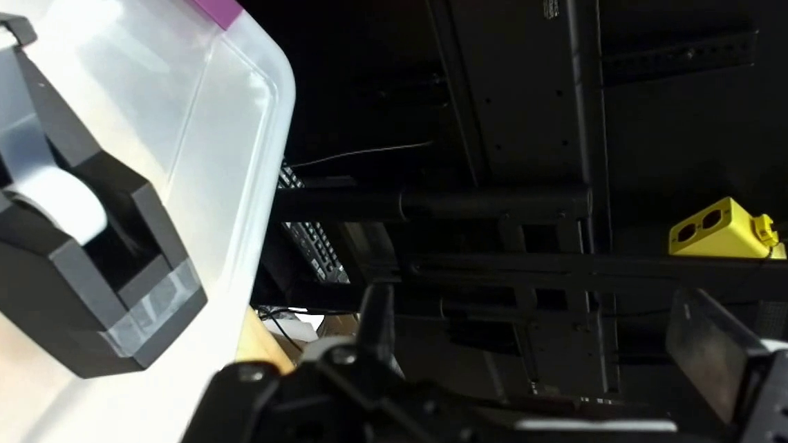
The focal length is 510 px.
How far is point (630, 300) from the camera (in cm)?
85.8
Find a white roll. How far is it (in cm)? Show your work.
Location: (50, 189)
Endpoints: (48, 218), (76, 177)
Size in pixels = sqrt((76 - 48)^2 + (218 - 177)^2) = 50 px
True size ≈ 2.0 cm
Depth = focal length * true size / size in pixels = 510 * 2.0 / 50 = 20.4 cm
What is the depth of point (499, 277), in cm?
86.3
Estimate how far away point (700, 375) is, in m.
0.142
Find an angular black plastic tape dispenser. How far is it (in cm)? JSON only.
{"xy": [102, 294], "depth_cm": 22.1}
